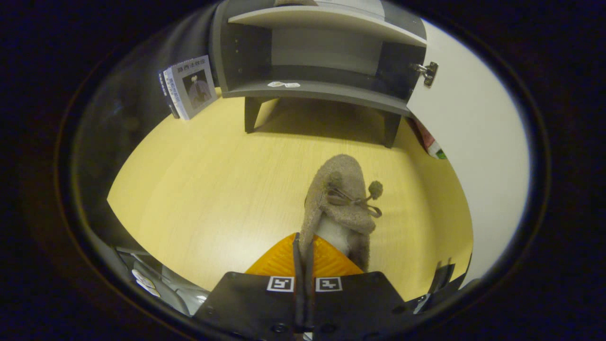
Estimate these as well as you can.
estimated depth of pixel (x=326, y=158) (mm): 291
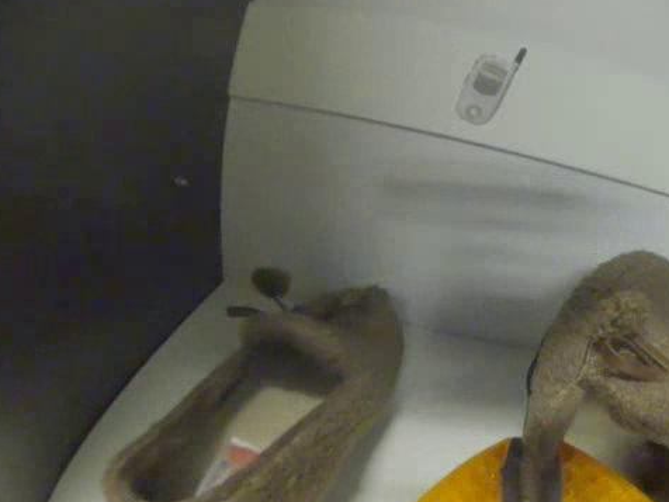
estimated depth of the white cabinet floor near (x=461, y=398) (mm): 262
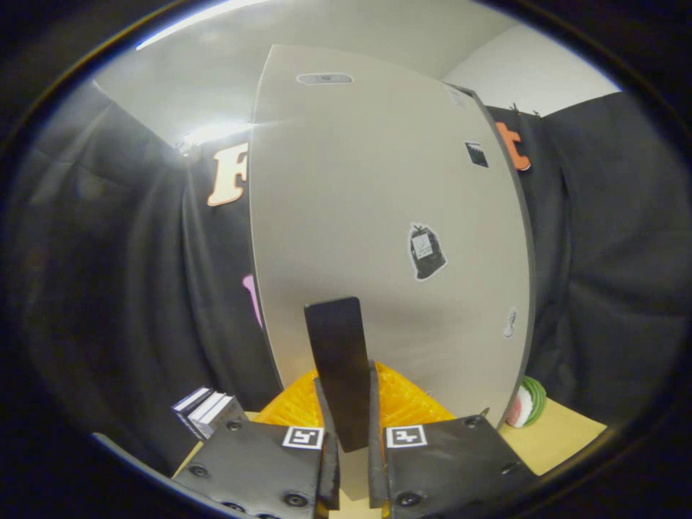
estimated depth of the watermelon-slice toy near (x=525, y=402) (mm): 347
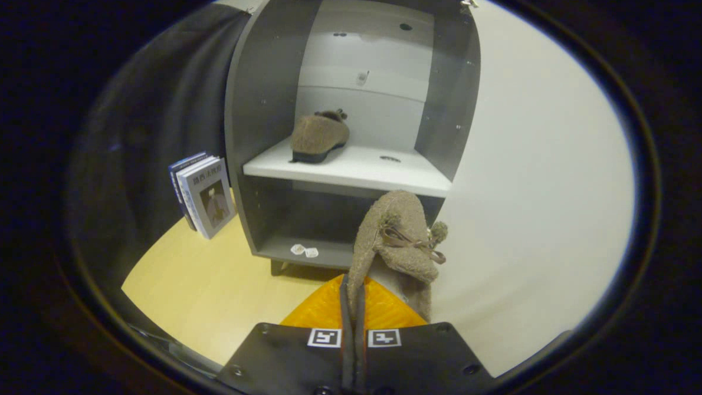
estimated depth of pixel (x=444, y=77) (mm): 320
